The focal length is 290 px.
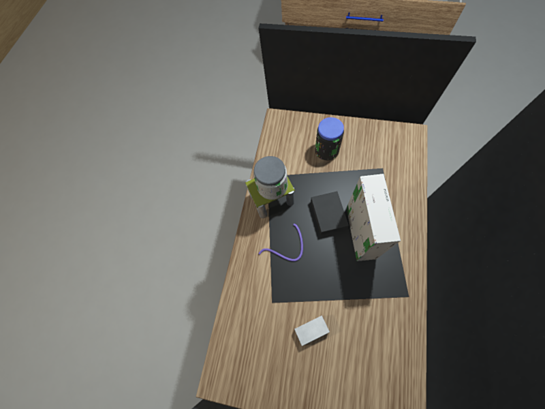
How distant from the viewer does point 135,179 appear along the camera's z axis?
1.728 metres

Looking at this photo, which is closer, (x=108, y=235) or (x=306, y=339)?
(x=306, y=339)

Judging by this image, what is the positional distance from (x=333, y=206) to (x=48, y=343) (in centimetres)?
156.1

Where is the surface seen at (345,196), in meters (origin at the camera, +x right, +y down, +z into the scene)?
(0.232, -0.025, 0.911)

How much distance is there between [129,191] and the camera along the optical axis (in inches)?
67.04

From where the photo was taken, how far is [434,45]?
0.779 m

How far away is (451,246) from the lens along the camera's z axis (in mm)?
1166

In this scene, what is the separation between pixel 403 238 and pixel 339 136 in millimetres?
354

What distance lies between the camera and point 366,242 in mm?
711

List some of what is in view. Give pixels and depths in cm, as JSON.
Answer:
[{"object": "box", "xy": [372, 218], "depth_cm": 65.9}, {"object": "jar", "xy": [270, 177], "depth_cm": 73.3}]

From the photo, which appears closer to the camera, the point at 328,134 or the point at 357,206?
the point at 357,206

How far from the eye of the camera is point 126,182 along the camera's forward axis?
1727mm

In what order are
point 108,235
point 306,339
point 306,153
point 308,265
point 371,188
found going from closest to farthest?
point 371,188, point 306,339, point 308,265, point 306,153, point 108,235

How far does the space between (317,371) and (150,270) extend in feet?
3.571

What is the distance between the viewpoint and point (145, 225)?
5.295 feet

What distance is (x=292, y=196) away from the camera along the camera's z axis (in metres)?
0.852

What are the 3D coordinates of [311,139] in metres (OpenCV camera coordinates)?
(0.136, -0.226, 1.000)

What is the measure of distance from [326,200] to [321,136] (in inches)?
7.60
